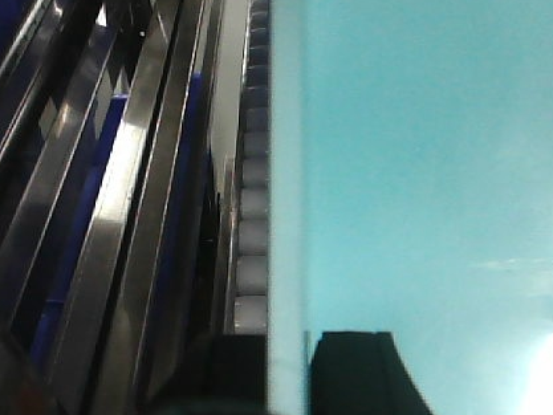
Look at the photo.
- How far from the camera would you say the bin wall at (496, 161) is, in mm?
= 207
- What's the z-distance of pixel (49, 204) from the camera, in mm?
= 525
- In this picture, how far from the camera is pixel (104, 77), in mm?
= 675
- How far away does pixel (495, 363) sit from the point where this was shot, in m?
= 0.201
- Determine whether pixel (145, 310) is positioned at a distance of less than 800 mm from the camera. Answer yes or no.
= Yes.
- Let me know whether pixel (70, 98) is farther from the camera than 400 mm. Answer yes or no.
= Yes.
